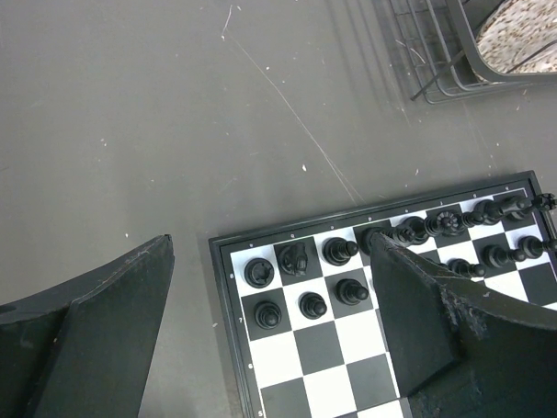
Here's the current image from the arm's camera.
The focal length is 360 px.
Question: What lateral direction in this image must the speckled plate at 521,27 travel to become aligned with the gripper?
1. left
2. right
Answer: 1. left

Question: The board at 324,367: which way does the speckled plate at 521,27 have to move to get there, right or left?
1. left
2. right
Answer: 1. left

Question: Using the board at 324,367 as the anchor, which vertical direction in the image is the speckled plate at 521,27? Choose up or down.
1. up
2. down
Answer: 1. up

